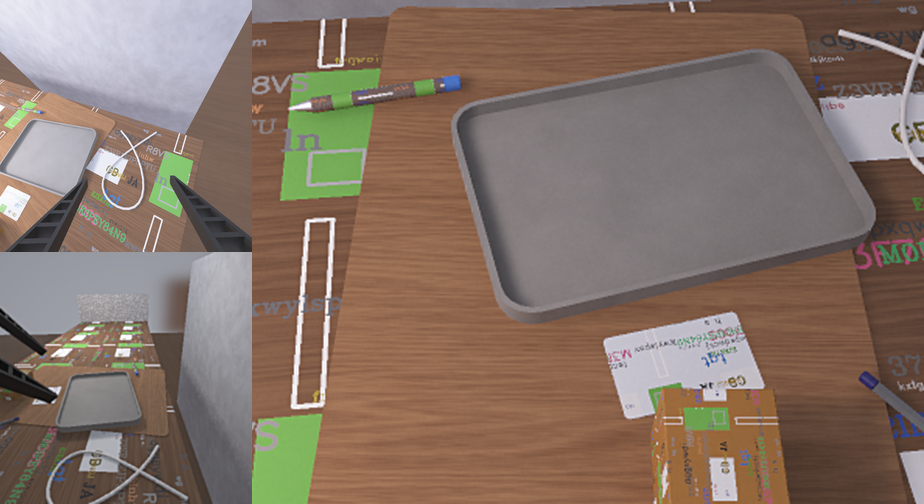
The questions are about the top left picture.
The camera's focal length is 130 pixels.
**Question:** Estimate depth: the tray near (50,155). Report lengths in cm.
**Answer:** 36.1

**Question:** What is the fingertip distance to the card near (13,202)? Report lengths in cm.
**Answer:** 37.8

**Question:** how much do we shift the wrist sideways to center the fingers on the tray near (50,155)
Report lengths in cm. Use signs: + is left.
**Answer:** 21.8

